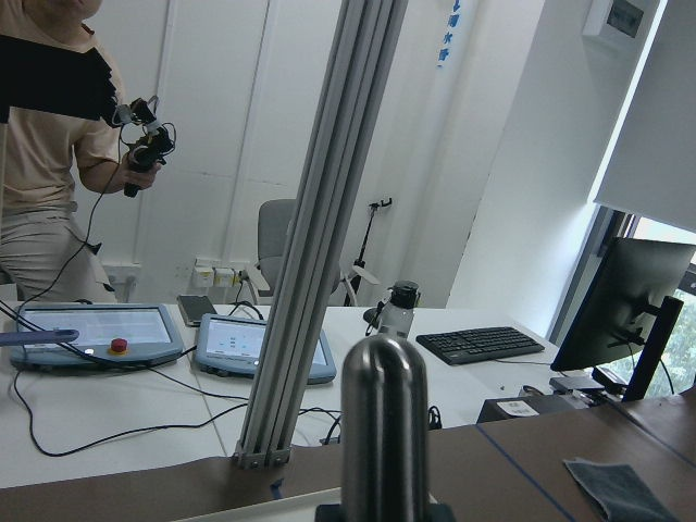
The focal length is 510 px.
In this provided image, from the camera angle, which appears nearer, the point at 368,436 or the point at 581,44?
the point at 368,436

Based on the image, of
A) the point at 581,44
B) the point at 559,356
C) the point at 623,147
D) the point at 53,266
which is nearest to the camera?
the point at 559,356

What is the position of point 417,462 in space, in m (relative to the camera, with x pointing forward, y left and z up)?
(0.113, -0.015, -0.044)

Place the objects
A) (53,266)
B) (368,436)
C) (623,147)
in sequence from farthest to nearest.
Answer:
(623,147), (53,266), (368,436)

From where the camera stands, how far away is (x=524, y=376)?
1.377 meters

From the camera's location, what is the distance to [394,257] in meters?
2.773

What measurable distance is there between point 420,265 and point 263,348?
2.150 meters

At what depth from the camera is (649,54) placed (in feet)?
8.502

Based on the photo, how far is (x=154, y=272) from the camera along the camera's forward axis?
8.144 ft

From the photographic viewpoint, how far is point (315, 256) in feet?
1.891

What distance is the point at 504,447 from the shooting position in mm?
838

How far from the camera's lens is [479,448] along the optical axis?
0.817 metres

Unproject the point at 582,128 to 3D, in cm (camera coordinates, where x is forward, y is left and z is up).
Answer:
(257.0, -118.9, 68.7)

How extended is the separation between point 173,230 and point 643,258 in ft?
6.582

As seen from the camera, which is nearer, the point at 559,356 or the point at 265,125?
the point at 559,356

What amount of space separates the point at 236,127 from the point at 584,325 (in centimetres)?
186.0

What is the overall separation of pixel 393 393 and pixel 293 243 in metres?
0.461

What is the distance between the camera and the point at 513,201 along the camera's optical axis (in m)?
2.521

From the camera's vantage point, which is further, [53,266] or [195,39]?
[195,39]

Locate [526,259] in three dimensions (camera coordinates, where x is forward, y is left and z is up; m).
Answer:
(2.729, -0.961, 0.025)

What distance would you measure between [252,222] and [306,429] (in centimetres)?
184.5

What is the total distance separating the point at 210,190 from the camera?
2.472 metres

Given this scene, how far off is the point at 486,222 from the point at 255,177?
117.4 centimetres
